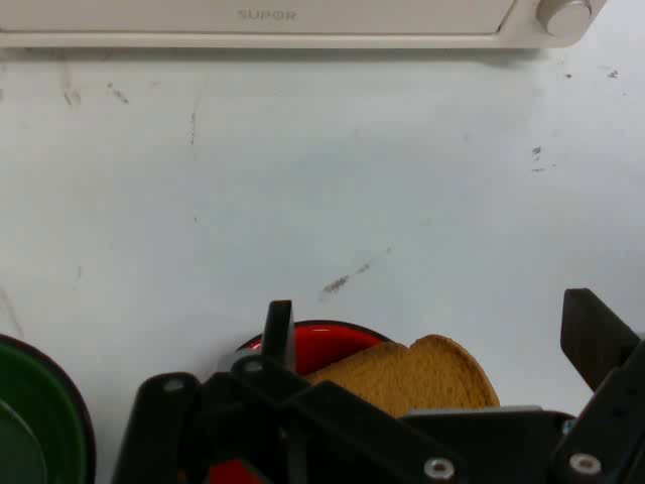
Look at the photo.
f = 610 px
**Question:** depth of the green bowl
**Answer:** 352 mm

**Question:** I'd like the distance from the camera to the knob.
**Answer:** 507 mm

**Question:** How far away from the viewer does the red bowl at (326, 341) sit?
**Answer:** 374 mm

